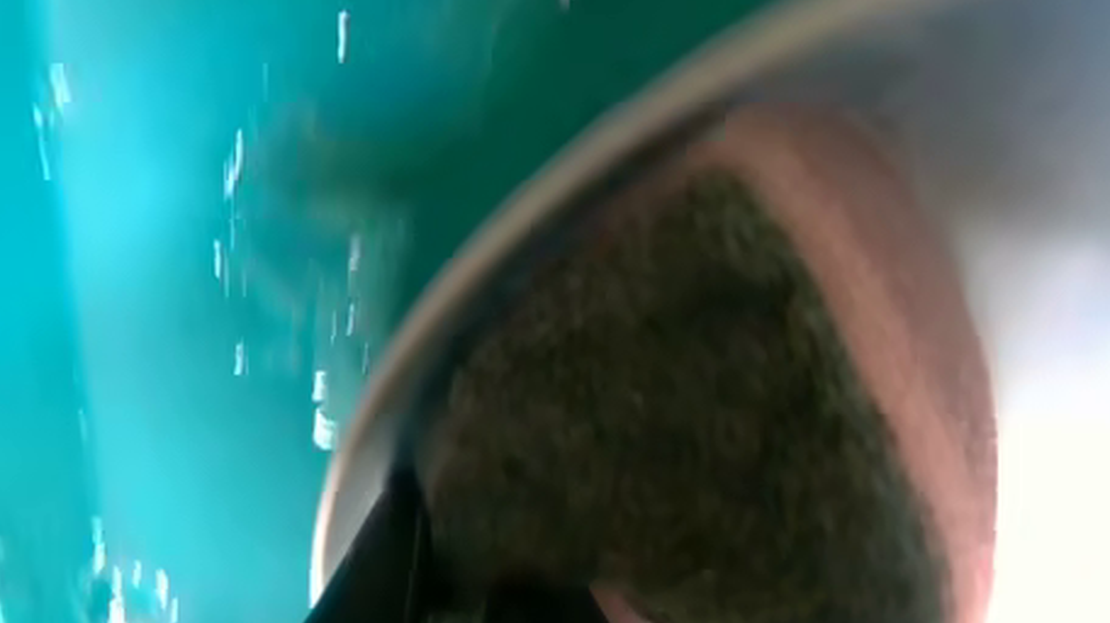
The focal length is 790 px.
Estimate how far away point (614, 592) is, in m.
0.077
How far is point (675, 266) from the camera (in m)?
0.072
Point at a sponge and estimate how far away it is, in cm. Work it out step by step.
Location: (709, 446)
Endpoints: (453, 385), (987, 385)
Span in the image = 987 − 453 = 534 px
Actual span ≈ 5.1 cm
Distance from the camera = focal length × actual span / span in the image = 790 × 5.1 / 534 = 7.5 cm
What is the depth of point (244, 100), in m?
0.081
